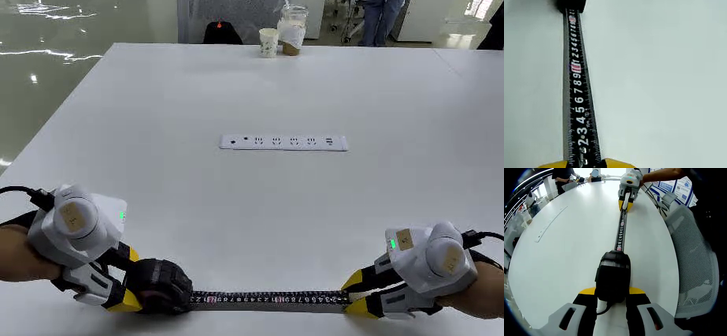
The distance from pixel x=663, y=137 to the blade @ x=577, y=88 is 0.094m.
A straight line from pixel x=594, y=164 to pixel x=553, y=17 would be 0.219m long.
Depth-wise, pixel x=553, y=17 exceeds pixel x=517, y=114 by 0.105m.
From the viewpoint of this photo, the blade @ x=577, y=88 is 0.161m away.
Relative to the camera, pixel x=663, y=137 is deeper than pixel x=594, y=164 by 0.036m.
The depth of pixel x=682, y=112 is 0.177m.
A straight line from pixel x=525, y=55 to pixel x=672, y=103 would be 0.176m long.
